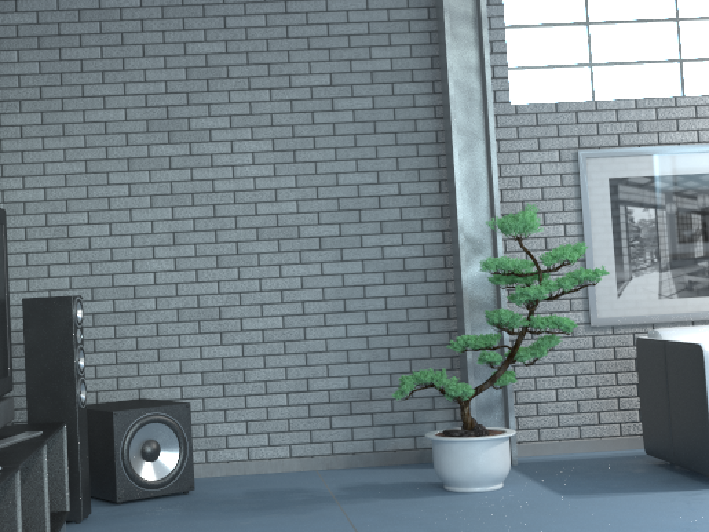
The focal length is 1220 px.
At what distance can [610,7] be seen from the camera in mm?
7387

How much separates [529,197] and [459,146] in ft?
1.86

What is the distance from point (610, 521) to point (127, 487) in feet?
7.73

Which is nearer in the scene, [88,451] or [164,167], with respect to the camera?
[88,451]

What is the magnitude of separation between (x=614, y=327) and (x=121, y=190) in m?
2.92

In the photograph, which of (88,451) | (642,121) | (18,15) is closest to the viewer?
(88,451)

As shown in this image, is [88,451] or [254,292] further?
[254,292]

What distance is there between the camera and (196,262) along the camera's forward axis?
6.84 m

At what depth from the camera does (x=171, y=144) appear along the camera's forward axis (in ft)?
22.4

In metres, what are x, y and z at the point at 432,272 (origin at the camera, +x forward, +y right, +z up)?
(7.01, 0.44, -0.03)

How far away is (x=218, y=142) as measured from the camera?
6874 mm

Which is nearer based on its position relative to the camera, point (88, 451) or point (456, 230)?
point (88, 451)

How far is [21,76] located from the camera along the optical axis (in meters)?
6.74

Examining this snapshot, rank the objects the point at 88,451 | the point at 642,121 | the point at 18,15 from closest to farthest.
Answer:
the point at 88,451 < the point at 18,15 < the point at 642,121

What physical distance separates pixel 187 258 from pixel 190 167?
1.69 feet

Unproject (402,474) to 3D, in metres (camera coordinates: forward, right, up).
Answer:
(6.59, 0.25, -1.11)

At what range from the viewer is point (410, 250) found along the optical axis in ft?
23.0

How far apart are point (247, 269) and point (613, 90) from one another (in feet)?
8.05

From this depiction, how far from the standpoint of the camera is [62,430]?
17.4 ft

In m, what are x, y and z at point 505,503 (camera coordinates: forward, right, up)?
(5.62, 0.68, -1.07)

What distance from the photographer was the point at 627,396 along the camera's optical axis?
23.4 ft

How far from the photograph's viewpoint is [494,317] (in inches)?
229

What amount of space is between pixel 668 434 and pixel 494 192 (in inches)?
61.4
